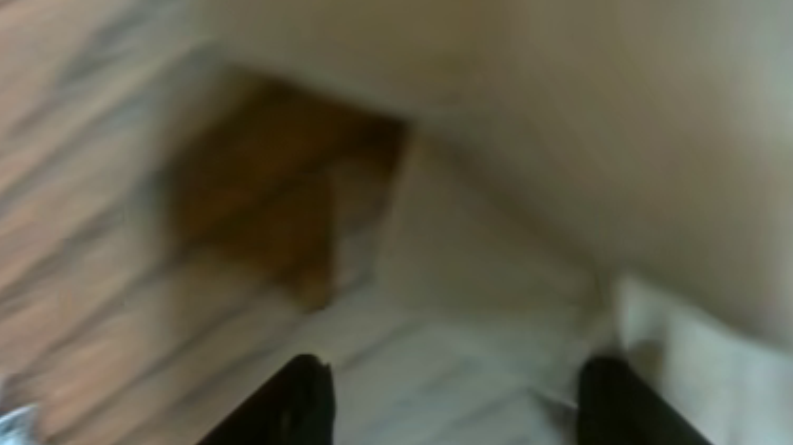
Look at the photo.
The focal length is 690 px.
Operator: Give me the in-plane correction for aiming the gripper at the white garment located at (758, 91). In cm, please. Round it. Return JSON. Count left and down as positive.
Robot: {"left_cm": -3, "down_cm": -5}
